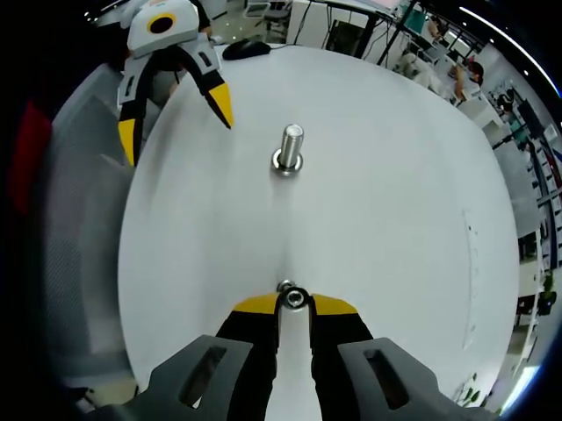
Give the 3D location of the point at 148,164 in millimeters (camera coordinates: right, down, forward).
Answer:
(-195, -72, 204)

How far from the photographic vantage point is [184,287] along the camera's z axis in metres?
0.170

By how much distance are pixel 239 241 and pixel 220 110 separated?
139 millimetres

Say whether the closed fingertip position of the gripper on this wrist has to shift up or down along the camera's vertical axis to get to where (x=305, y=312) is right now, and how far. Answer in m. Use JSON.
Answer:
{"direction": "down", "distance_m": 0.041}

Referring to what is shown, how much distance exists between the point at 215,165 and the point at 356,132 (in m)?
0.211

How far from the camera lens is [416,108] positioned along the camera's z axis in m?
0.319

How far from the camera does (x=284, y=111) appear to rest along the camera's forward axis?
0.250 meters

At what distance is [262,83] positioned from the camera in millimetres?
269

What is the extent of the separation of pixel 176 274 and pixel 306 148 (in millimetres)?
221

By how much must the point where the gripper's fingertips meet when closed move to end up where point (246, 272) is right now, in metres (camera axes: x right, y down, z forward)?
(-0.046, -0.003, 0.058)

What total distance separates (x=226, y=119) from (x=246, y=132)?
0.068 metres

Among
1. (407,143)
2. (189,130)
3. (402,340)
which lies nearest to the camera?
(402,340)

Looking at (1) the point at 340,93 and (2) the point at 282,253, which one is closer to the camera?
(2) the point at 282,253

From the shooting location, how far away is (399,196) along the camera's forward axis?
232 millimetres

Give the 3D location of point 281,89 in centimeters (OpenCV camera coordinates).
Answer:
(-1.0, -21.4, 26.7)

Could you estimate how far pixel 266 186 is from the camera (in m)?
0.212

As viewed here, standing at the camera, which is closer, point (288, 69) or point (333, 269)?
point (333, 269)

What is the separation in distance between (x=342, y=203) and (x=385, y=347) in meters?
0.183

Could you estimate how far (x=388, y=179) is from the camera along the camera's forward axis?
0.779ft

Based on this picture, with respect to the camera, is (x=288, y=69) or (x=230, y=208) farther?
(x=288, y=69)

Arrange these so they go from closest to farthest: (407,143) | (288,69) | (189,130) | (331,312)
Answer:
(331,312), (189,130), (407,143), (288,69)

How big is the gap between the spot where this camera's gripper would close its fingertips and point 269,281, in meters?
0.062

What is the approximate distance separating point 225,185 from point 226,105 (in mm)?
91

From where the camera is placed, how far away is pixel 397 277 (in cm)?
19.8

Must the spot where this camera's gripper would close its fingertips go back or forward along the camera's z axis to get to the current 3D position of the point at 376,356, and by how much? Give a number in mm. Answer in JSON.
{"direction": "back", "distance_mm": 77}

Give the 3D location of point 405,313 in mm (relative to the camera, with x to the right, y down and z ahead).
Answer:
(157, 131, 185)

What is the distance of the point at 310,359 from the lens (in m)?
0.161
